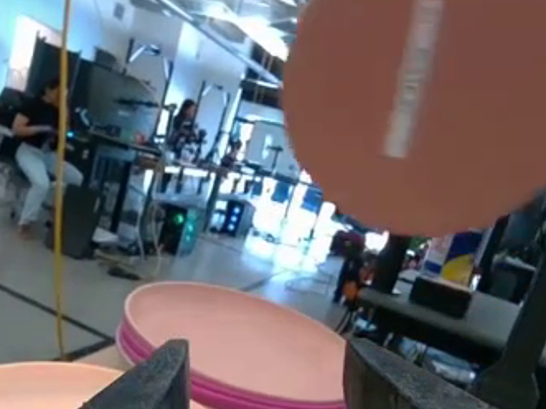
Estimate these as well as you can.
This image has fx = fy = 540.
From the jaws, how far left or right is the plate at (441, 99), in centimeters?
11.4 centimeters right
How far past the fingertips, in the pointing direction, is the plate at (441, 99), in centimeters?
22.3 centimeters
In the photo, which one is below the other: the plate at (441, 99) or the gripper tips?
the gripper tips
